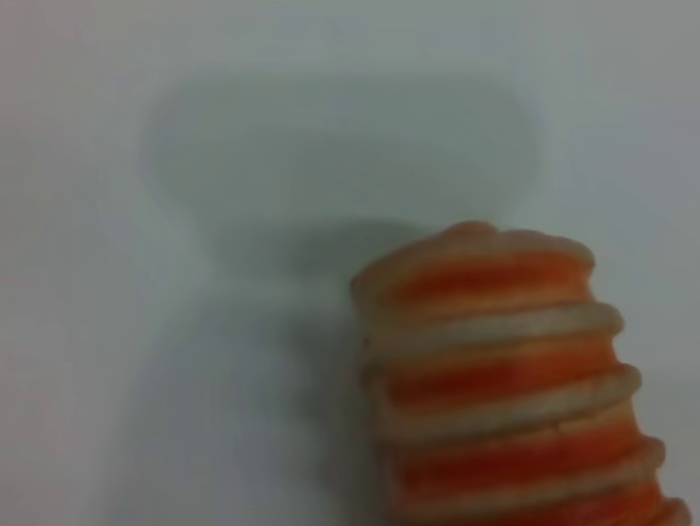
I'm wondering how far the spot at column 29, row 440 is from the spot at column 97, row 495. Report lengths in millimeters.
23 millimeters.
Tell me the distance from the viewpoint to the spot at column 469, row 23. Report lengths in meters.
0.268 meters.
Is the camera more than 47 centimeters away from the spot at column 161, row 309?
No.
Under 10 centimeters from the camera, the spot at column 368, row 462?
No.
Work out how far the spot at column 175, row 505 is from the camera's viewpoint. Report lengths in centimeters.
23.3 centimeters.
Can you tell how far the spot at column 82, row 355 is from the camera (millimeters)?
238 millimeters.
